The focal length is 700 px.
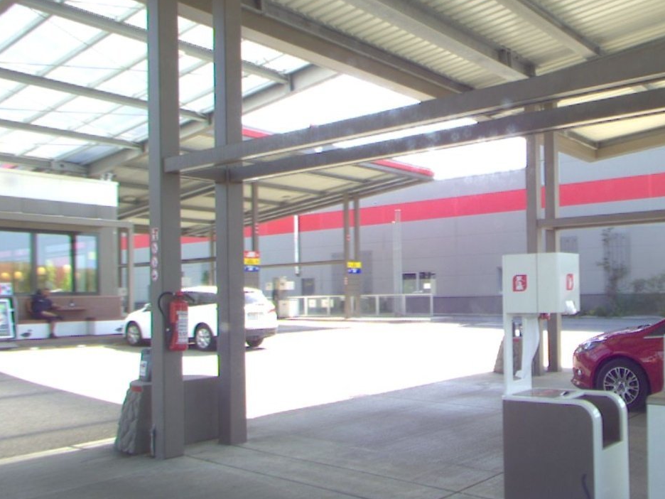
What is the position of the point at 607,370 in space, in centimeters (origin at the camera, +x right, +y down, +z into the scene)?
(334, 141, 805)

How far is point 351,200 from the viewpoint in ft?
112

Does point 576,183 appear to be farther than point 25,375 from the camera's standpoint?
Yes

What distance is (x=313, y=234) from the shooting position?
1733 inches

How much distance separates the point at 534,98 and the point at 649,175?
28.6 m

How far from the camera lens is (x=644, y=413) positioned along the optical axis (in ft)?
25.7

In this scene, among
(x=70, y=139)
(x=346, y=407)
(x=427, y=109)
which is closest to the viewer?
(x=427, y=109)

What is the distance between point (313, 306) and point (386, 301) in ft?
20.1

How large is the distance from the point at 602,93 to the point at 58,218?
17652mm

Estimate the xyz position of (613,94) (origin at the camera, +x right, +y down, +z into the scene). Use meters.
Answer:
(1.60, -0.85, 3.82)

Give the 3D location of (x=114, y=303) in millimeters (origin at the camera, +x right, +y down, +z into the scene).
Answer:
(-6336, 1579, 21886)

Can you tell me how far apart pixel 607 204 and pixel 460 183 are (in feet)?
27.4

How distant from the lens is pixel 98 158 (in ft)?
69.6

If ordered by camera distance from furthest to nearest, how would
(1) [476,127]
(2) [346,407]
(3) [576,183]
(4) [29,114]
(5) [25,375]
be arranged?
(3) [576,183]
(4) [29,114]
(5) [25,375]
(2) [346,407]
(1) [476,127]

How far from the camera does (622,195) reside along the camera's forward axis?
30.1 metres

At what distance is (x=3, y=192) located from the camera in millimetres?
19980

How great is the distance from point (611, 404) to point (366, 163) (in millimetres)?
4485

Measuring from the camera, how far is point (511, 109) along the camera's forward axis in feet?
13.5

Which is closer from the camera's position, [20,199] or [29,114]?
[29,114]

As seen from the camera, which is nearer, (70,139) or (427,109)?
(427,109)

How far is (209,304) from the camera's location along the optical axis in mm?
17164

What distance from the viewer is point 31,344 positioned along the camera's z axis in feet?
60.6

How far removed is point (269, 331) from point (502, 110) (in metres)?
13.7
